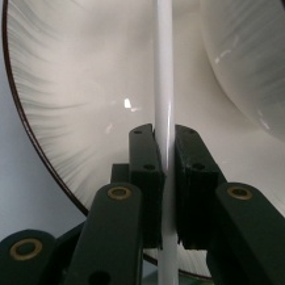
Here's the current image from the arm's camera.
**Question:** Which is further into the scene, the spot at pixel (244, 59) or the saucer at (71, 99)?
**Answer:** the saucer at (71, 99)

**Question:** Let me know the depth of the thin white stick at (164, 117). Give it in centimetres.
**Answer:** 9.5 cm

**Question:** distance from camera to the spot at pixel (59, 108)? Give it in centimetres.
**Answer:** 10.6 cm

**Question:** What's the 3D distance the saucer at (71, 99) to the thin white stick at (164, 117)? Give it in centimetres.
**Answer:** 4.1 cm

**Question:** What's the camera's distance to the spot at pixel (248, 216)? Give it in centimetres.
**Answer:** 6.5 cm

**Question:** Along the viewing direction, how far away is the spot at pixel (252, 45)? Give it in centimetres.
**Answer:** 8.4 cm

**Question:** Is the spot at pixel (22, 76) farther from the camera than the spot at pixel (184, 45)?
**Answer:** no

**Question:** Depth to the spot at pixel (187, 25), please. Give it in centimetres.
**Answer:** 14.8 cm

